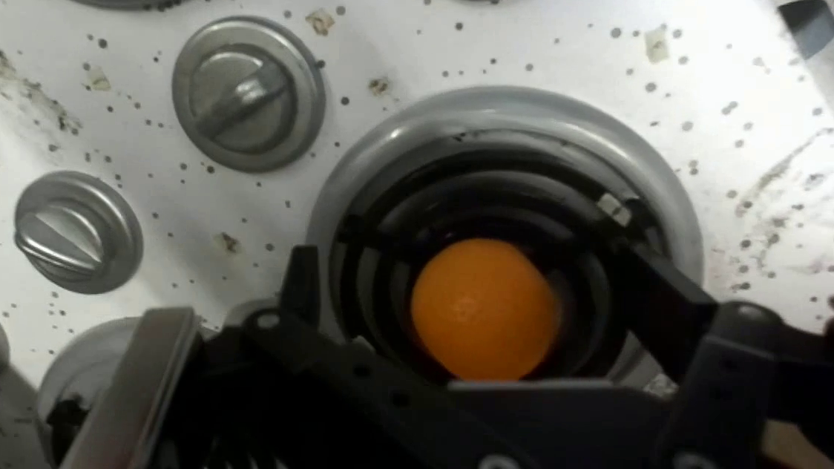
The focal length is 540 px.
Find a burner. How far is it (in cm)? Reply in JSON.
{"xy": [510, 165], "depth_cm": 17.5}
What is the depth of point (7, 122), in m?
0.219
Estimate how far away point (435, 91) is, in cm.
18.6
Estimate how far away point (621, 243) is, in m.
0.162
